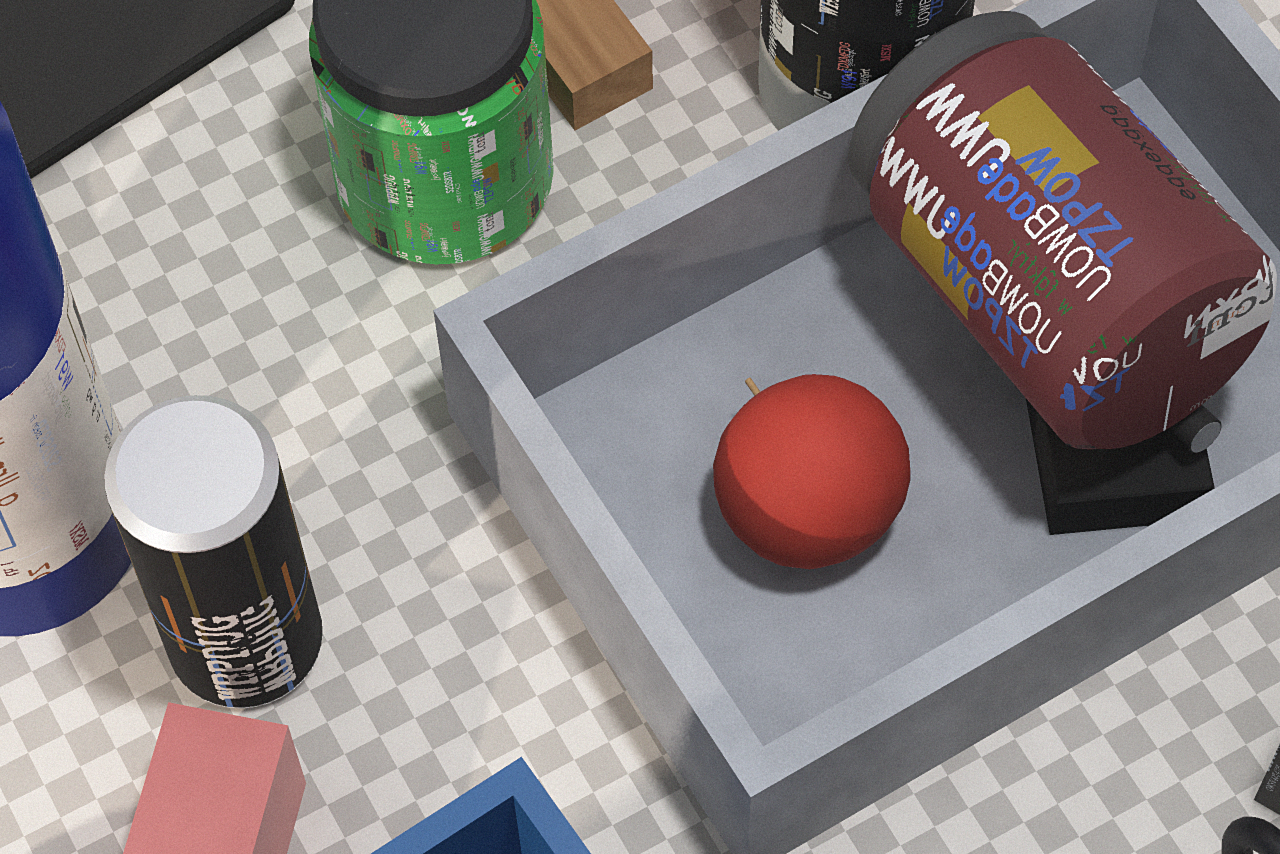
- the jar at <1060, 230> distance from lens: 97.8cm
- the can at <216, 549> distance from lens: 93.2cm
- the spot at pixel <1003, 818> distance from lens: 102.5cm
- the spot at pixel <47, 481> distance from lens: 98.0cm
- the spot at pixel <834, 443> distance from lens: 101.2cm
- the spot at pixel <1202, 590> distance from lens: 103.7cm
